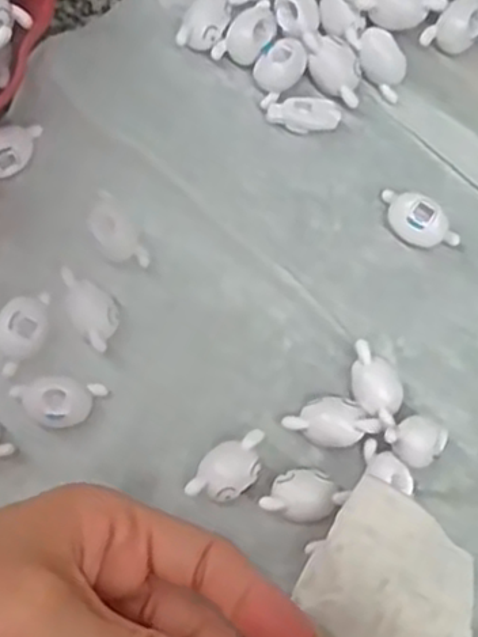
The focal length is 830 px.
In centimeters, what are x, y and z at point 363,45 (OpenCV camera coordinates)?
(5.0, -11.0, 35.2)

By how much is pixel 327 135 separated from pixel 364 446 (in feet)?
0.430

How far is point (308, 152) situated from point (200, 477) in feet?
0.466

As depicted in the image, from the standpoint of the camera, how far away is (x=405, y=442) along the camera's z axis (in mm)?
292

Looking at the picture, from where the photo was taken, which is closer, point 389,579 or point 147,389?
point 389,579

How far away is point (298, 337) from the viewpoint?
0.324 metres

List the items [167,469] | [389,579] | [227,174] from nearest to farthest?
[389,579] < [167,469] < [227,174]

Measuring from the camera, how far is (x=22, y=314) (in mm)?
299

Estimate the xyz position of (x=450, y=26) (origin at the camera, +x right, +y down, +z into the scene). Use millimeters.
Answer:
(82, -113, 342)

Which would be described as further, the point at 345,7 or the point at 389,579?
the point at 345,7

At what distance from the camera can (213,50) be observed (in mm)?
351

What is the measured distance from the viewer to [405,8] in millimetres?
345

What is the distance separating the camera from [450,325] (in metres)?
0.332

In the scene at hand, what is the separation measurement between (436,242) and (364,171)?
0.143 ft

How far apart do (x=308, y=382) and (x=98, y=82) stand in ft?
0.460

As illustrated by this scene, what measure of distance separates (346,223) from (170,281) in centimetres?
7.5

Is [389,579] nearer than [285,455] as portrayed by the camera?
Yes

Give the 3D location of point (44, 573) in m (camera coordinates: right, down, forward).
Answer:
(-0.046, 0.061, 0.192)

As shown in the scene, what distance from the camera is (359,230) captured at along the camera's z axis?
0.340 meters

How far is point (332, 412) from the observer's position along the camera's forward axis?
0.299 meters

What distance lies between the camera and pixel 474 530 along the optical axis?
0.991ft

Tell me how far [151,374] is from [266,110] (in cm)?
11.9

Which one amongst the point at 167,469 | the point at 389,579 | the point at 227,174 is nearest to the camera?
the point at 389,579
